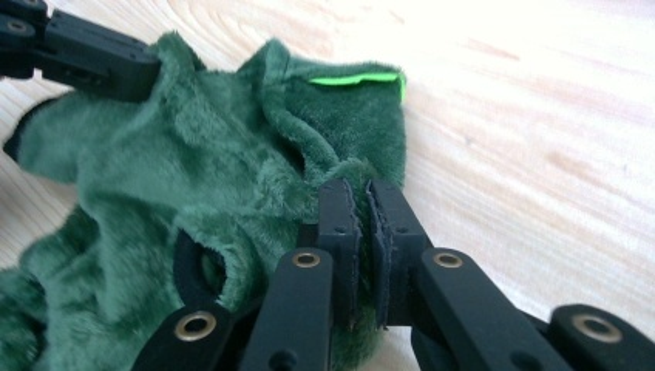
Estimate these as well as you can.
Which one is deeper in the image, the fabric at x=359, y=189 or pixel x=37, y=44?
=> That's pixel x=37, y=44.
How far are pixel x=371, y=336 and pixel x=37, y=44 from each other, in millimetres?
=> 160 millimetres
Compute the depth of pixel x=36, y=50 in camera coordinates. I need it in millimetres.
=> It's about 127 millimetres away.
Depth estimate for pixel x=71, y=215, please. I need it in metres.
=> Its depth is about 0.134 metres.
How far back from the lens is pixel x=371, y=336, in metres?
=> It's about 0.093 metres away.
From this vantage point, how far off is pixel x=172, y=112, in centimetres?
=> Its depth is about 14.5 centimetres.
